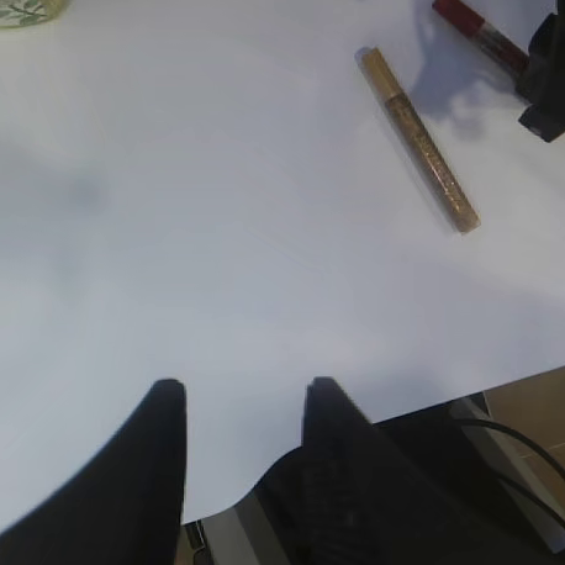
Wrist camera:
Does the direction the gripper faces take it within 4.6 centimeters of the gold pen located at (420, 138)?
no

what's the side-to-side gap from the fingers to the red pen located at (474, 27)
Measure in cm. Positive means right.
+14.5

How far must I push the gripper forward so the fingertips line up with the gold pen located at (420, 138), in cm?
27.9

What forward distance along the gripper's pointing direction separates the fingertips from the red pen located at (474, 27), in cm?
30.9

